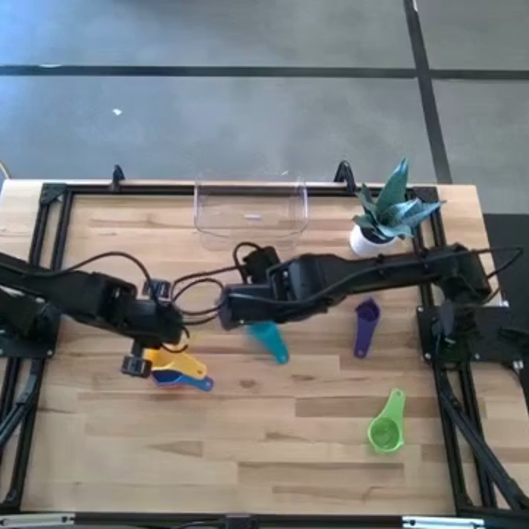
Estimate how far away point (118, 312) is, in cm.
72.8
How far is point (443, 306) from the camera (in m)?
0.915
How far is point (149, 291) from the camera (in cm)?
87.6
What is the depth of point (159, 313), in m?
0.724
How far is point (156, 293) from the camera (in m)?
0.869
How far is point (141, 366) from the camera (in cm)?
83.2
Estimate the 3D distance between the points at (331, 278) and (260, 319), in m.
0.118
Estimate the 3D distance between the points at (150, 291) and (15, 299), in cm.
26.1
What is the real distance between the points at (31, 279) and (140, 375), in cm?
26.2
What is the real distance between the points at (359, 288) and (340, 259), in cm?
4.7
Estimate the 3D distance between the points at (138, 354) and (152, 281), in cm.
13.7
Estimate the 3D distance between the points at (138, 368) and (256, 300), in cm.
30.4
